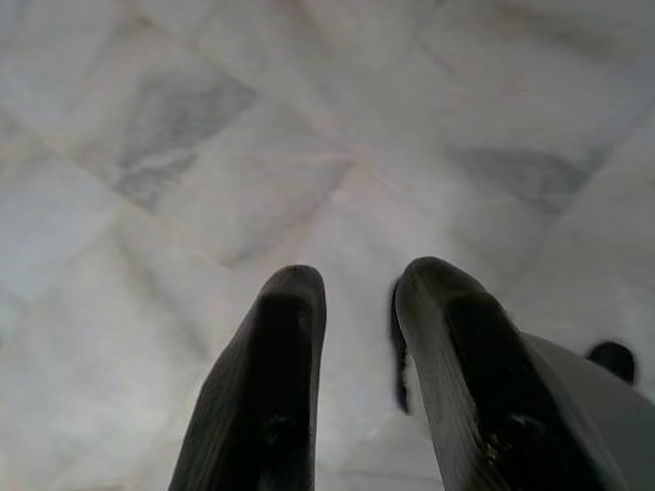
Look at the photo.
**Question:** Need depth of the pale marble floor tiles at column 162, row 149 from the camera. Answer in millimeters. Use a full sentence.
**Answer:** In this image, the depth of the pale marble floor tiles at column 162, row 149 is roughly 696 mm.

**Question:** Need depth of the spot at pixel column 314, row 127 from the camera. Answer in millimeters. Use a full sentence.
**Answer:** In this image, the depth of the spot at pixel column 314, row 127 is roughly 663 mm.

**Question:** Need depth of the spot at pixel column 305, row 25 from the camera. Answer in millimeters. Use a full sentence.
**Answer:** In this image, the depth of the spot at pixel column 305, row 25 is roughly 668 mm.

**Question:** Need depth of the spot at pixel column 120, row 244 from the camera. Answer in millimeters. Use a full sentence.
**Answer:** In this image, the depth of the spot at pixel column 120, row 244 is roughly 697 mm.

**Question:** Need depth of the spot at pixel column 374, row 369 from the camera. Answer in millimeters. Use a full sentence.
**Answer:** In this image, the depth of the spot at pixel column 374, row 369 is roughly 642 mm.

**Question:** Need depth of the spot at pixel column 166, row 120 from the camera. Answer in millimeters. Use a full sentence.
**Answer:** In this image, the depth of the spot at pixel column 166, row 120 is roughly 703 mm.

